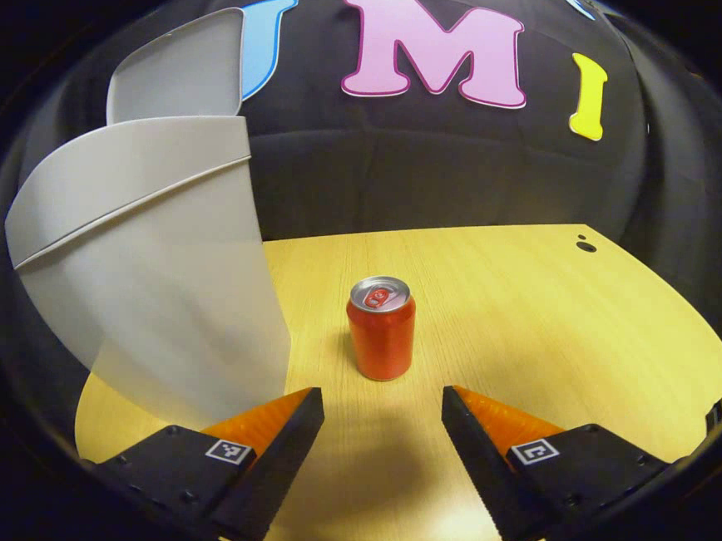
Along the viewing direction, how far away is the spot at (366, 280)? 25.6 cm.
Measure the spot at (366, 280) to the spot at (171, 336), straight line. Around 18.2 cm.
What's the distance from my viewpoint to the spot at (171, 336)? Depth: 11.0 cm.
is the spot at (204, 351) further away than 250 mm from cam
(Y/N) N
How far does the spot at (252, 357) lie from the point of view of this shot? Approximately 20.9 cm.
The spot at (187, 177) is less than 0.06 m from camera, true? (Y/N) N
